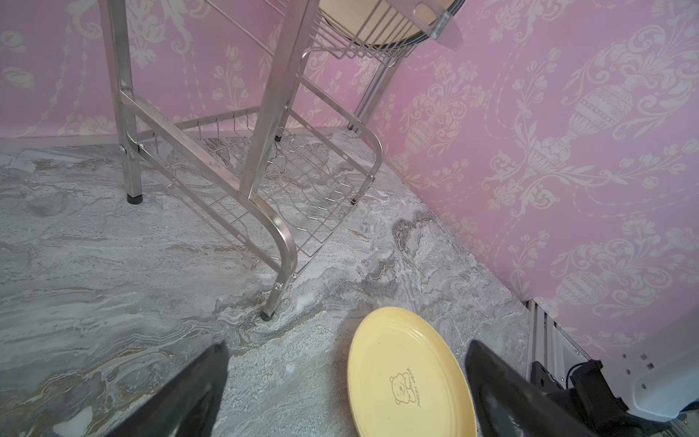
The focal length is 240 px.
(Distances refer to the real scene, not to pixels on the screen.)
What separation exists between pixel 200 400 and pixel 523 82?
76.8 cm

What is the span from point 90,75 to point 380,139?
69.1cm

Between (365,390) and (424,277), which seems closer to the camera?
(365,390)

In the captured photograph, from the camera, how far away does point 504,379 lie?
2.93 inches

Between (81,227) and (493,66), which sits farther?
(493,66)

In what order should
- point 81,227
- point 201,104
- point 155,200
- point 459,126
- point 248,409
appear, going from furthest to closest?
1. point 459,126
2. point 201,104
3. point 155,200
4. point 81,227
5. point 248,409

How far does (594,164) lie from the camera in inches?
21.38

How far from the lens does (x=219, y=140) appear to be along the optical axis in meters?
0.48

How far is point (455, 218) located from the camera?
2.482ft

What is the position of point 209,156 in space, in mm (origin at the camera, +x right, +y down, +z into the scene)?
(-130, -51, 232)

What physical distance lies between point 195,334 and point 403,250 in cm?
40.3

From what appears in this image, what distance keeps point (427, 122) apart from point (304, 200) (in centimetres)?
46.8

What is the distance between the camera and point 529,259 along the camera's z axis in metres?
0.67

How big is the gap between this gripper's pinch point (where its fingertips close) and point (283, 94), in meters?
0.15

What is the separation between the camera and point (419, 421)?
322mm

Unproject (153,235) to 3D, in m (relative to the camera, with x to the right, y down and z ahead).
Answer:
(-0.246, 0.026, 0.311)

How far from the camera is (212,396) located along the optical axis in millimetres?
84

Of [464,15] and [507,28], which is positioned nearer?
[507,28]

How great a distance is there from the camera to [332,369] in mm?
316

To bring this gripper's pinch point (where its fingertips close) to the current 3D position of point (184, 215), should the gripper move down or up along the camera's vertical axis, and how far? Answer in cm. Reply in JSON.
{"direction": "up", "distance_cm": 5.0}

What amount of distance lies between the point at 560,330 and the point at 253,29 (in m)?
0.96

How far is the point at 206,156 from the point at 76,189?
0.21 meters

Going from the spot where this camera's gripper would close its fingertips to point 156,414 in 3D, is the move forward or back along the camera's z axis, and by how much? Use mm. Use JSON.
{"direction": "back", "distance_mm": 33}

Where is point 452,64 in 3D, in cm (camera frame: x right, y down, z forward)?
(28.3, -37.6, 65.7)

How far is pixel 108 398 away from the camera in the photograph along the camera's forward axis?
211mm

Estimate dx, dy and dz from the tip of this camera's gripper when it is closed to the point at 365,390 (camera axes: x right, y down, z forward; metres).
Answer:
(0.025, 0.159, 0.219)

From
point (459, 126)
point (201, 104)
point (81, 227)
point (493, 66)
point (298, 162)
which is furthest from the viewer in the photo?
point (459, 126)
